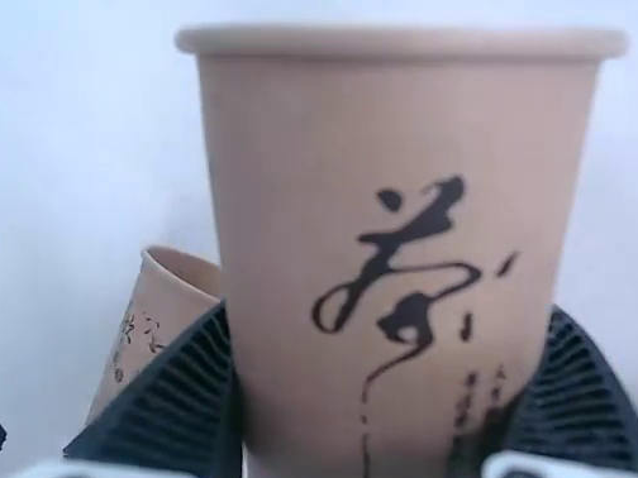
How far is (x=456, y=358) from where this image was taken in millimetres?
87

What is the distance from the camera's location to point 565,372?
100mm

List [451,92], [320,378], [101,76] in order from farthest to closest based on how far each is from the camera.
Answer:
[101,76]
[320,378]
[451,92]

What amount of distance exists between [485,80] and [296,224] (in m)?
0.031

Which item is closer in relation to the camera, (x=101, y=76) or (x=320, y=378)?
(x=320, y=378)

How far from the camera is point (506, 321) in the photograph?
87 mm

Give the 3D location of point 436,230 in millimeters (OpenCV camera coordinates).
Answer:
(16, -1, 77)

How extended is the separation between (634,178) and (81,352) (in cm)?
30.6

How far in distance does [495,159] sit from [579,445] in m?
0.045

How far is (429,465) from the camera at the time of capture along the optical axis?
0.096 meters

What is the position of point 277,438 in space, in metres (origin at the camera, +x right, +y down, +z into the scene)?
(-0.007, 0.035, 0.102)

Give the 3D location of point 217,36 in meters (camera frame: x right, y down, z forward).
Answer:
(-0.013, -0.026, 0.074)

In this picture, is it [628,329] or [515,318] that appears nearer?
[515,318]

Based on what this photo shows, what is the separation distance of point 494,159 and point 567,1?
0.287 m

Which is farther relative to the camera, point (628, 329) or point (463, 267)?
point (628, 329)

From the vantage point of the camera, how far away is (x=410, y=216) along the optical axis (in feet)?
0.250

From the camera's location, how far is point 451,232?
77 millimetres

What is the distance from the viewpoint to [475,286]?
0.269 ft

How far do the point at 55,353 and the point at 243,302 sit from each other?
0.912 ft

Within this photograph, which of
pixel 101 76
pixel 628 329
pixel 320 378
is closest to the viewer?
pixel 320 378

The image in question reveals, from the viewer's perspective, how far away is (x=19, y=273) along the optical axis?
1.149ft

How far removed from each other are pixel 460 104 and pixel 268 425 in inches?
2.56

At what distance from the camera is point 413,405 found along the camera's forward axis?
3.54 inches
